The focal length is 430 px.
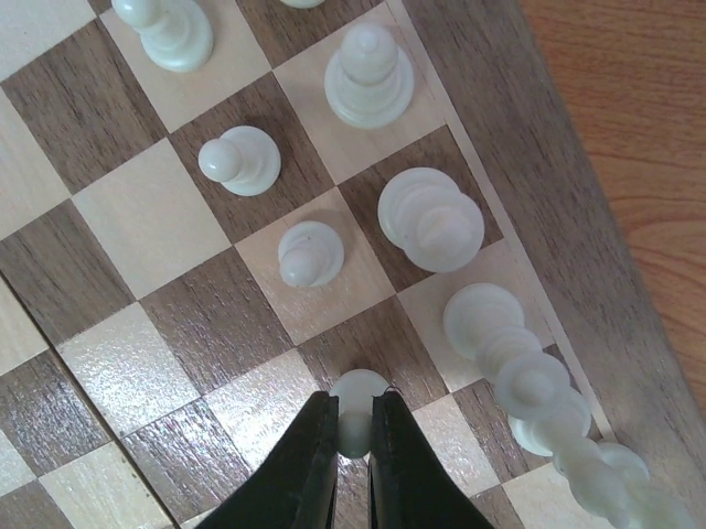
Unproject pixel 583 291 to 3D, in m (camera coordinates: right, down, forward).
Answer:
(0.057, 0.007, 0.107)

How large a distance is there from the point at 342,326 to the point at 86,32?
0.093 metres

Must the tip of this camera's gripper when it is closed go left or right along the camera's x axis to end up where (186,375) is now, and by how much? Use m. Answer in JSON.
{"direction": "left", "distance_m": 0.046}

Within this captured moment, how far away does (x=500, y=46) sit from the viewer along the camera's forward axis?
9.8 cm

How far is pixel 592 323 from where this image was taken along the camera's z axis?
0.109 metres

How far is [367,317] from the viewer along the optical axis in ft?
0.363

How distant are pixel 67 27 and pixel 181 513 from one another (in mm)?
131

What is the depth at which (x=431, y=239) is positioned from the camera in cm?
6.5

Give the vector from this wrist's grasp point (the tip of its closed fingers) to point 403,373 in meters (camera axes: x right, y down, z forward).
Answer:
(0.012, -0.005, 0.018)

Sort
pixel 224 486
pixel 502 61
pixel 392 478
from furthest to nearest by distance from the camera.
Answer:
pixel 224 486 → pixel 502 61 → pixel 392 478

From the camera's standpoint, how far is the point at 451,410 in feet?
0.376

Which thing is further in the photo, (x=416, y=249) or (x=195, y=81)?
(x=195, y=81)

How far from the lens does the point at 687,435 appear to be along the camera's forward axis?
4.47 inches

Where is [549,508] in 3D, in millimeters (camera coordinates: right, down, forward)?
(55, 68, 119)

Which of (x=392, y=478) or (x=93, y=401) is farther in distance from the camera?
(x=93, y=401)

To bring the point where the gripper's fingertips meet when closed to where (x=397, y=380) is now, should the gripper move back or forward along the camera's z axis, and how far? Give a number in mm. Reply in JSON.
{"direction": "forward", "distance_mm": 18}

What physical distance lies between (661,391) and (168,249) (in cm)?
13.3

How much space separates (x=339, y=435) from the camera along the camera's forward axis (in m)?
0.087

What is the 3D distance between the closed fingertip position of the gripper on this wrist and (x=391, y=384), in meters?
0.021

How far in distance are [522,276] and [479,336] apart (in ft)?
0.066

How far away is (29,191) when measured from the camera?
0.108 meters

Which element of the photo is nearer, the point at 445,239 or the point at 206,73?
the point at 445,239

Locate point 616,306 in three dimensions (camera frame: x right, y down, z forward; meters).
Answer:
(0.066, 0.011, 0.108)

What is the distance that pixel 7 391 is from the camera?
11.9 cm

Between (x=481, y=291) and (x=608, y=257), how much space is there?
32 millimetres

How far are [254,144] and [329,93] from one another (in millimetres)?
20

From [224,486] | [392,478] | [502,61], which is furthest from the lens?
[224,486]
